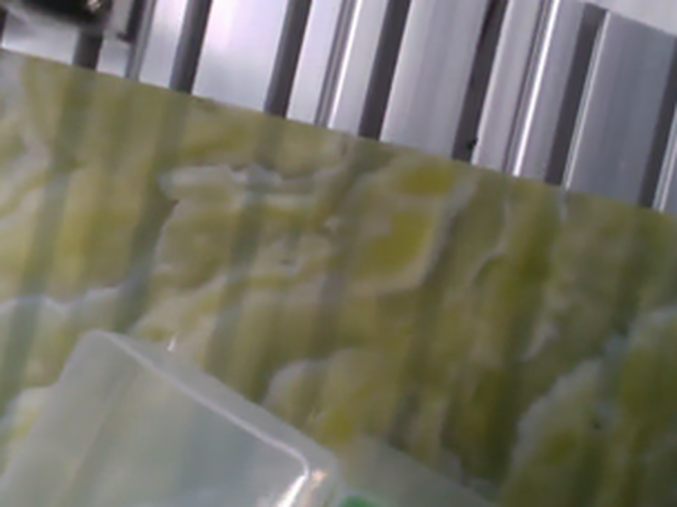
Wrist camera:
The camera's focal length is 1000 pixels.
Query: Estimate the camera's range to the surface at (542, 330). In cm, please.
Result: The distance from the camera to the surface at (542, 330) comes out to 41cm.
Query: Camera distance of the surface at (295, 254), in cm?
Result: Along the camera's viewing axis, the surface at (295, 254) is 42cm out.
Query: What depth would a depth sensor at the camera report for the surface at (368, 339), in cm?
Result: The camera is separated from the surface at (368, 339) by 41cm.
Query: Find the distance between the surface at (377, 361) and the camera. In cm, please.
Result: The range from the camera to the surface at (377, 361) is 41cm.
Query: Where along the depth axis is the surface at (660, 412), counting from the camera, in cm?
Result: The estimated depth of the surface at (660, 412) from the camera is 41cm.
Query: Say the depth of the surface at (38, 259). In cm, please.
Result: The distance from the camera to the surface at (38, 259) comes out to 42cm.
